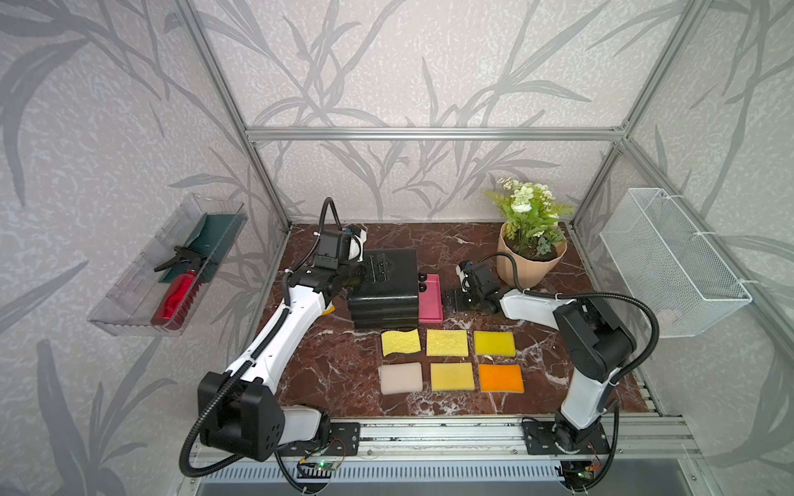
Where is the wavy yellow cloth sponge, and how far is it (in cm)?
(393, 341), 89.4 cm
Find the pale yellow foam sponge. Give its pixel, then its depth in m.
(445, 376), 0.833 m
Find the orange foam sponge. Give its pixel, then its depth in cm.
(494, 377), 84.2 cm
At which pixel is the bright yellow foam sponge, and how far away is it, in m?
(502, 344), 0.901 m
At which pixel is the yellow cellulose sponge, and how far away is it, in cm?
(439, 342), 90.1 cm
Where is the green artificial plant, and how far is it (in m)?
(525, 208), 0.852 m
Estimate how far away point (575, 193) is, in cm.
117.1
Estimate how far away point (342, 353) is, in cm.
89.2
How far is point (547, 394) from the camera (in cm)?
82.1
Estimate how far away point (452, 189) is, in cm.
116.1
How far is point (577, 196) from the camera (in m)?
1.19
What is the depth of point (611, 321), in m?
0.52
